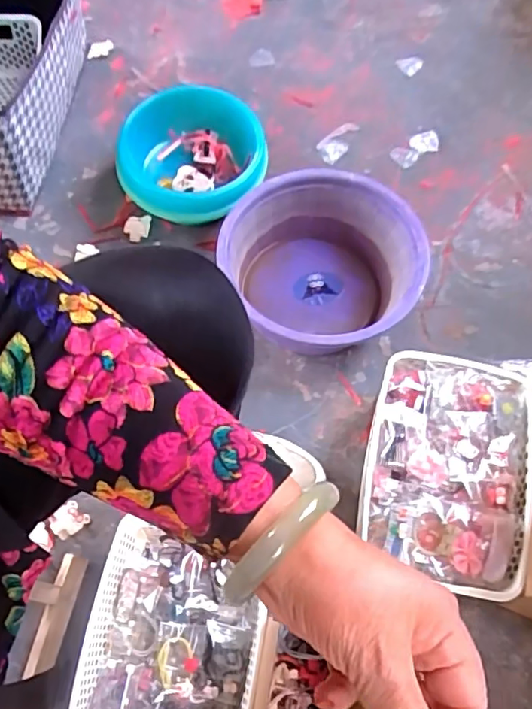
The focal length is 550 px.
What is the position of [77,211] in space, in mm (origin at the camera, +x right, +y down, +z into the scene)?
(-353, -258, 1015)

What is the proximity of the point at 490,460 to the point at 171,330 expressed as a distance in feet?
1.750

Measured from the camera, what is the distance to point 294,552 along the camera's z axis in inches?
9.12

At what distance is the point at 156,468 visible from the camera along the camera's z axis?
0.251 metres

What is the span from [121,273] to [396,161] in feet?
2.711

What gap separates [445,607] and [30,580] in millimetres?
311

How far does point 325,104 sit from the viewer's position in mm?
1125

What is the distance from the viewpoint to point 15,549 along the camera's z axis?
37.8cm

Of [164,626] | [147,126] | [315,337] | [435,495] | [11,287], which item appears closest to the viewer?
[11,287]

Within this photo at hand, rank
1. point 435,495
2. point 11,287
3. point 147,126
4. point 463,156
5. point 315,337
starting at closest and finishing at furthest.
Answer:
1. point 11,287
2. point 435,495
3. point 315,337
4. point 147,126
5. point 463,156

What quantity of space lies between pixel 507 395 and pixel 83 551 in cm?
60.5

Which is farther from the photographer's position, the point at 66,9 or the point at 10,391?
the point at 66,9

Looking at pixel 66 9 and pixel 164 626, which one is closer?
pixel 164 626

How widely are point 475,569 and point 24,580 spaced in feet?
1.685

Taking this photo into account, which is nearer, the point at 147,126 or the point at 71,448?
the point at 71,448

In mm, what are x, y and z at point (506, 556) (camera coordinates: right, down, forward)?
(284, 248, 678)

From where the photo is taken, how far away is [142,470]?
252 mm

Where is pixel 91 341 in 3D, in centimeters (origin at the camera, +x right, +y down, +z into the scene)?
(-9.0, -0.6, 27.3)

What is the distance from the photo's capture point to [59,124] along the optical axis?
40.61 inches

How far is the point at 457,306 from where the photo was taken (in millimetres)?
937

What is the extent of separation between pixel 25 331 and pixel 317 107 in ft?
3.224

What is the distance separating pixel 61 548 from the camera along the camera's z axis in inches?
27.51

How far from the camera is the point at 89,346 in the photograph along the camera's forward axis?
27.2 centimetres
